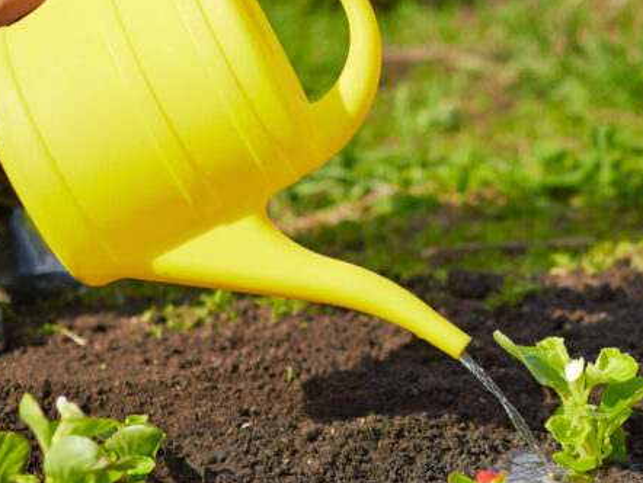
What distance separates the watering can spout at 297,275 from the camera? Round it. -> about 127 centimeters
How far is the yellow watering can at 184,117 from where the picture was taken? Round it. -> about 122 centimeters
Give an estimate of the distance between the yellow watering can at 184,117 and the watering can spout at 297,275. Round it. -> about 15 centimeters
